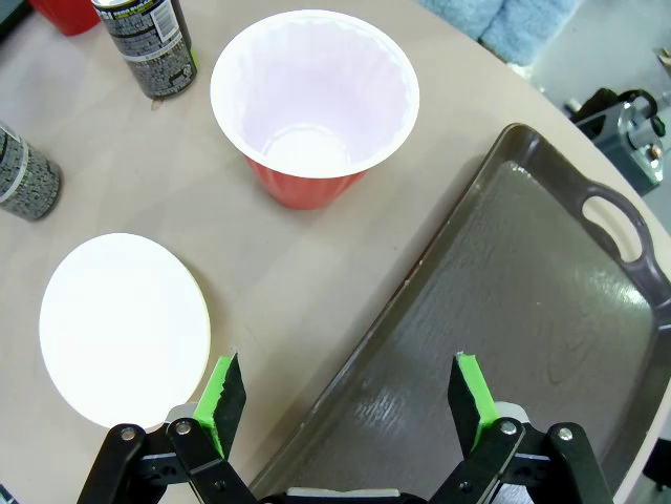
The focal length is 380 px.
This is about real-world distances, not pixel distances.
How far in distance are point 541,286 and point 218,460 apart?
0.886 ft

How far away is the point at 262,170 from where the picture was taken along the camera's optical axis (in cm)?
16.6

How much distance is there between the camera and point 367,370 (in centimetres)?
24.5

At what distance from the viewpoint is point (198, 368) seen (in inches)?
7.53

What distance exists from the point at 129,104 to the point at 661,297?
1.664ft

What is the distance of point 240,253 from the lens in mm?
249

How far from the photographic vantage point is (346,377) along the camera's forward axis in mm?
239

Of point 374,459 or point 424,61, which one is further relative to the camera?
point 424,61

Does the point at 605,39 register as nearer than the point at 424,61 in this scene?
No

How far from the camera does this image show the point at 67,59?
254mm

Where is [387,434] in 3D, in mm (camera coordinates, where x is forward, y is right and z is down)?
(240, 32, 118)

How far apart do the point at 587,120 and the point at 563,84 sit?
266 mm

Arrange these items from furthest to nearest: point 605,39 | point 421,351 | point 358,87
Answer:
point 605,39
point 421,351
point 358,87

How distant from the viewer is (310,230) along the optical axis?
25.8 cm

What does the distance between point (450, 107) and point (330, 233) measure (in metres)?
0.148

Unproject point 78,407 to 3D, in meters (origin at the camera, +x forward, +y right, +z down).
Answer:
(0.171, -0.152, 0.085)

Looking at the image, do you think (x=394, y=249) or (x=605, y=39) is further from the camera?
(x=605, y=39)

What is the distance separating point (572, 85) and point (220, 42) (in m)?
1.726

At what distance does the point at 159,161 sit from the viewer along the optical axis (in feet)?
0.826

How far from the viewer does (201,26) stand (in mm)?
273

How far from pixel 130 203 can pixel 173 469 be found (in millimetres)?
215

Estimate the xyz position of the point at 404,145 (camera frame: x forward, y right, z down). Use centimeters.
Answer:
(27.7, 4.8, -8.7)

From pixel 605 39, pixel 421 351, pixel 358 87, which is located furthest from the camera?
pixel 605 39
